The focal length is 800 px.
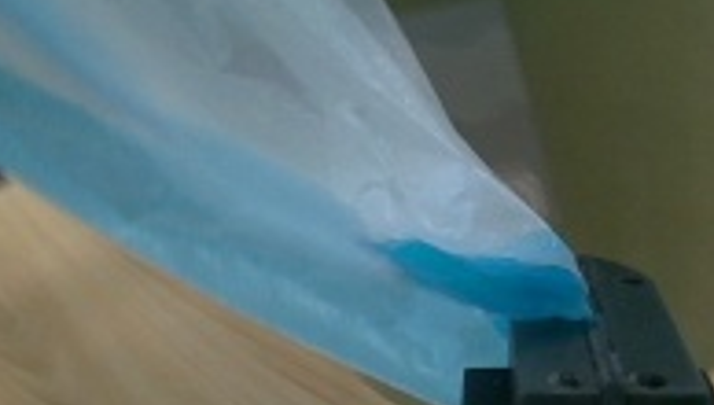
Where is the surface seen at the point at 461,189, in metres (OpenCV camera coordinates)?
(0.014, -0.002, 0.107)

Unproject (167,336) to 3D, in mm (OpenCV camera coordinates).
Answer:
(-71, 52, 322)

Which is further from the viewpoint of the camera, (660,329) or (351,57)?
(351,57)

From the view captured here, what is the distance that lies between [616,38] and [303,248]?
0.078 m

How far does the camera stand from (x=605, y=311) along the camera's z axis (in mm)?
92

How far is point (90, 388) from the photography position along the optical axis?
30.8 centimetres

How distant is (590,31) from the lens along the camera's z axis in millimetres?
153

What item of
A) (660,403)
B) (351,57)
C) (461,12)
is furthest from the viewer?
(461,12)

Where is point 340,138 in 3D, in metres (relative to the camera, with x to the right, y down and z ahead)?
(-0.002, -0.009, 0.114)

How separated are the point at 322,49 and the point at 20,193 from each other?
16.96 inches

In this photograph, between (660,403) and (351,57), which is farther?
(351,57)

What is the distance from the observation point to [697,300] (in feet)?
0.641

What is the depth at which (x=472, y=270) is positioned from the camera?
103 millimetres

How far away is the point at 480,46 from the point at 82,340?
0.241 m

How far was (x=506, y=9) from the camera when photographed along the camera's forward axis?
151 mm

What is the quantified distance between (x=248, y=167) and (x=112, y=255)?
0.962ft

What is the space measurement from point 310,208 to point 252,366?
18.1cm

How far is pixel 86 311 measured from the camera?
0.359 meters

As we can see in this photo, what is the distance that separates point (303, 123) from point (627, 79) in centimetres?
7.7

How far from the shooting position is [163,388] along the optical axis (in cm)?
29.3

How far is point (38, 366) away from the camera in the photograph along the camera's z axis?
0.333 m

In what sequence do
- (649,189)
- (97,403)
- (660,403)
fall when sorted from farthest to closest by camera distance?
(97,403), (649,189), (660,403)

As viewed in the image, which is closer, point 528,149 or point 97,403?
point 528,149
